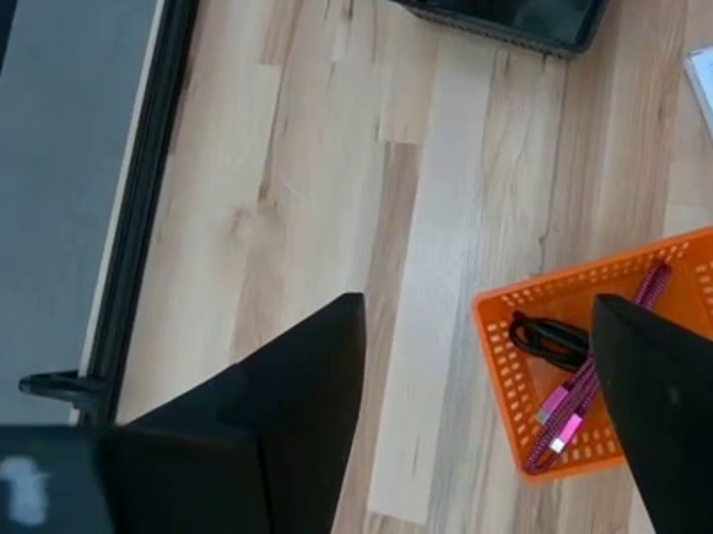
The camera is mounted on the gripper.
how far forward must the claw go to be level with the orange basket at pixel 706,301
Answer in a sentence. The axial distance from the jaws to the orange basket at pixel 706,301 is 23.0 centimeters.
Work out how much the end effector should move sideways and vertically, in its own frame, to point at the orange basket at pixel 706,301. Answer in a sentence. The in-plane displacement from the gripper axis to the orange basket at pixel 706,301 amounts to 16.5 centimeters to the right and 11.7 centimeters down.
